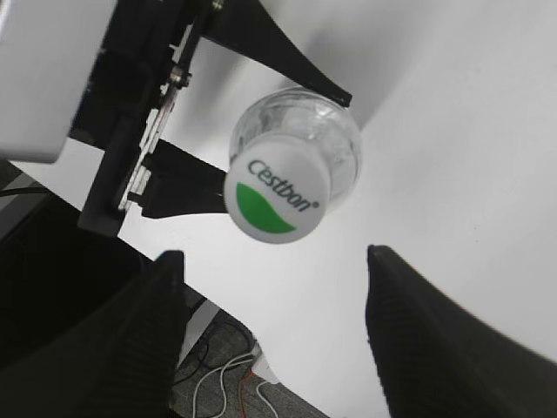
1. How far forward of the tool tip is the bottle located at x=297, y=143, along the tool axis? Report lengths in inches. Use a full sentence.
Along the gripper's pointing direction, the bottle located at x=297, y=143 lies ahead of the fingertips by 0.9in.
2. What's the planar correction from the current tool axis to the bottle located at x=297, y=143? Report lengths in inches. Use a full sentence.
The sideways and vertical offset from the gripper's axis to the bottle located at x=297, y=143 is 0.3in to the right and 1.3in up.
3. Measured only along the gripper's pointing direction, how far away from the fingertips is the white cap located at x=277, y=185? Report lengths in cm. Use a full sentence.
The white cap located at x=277, y=185 lies ahead of the gripper tips, along the gripper axis, by 1.8cm.
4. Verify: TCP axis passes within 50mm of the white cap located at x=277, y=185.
yes
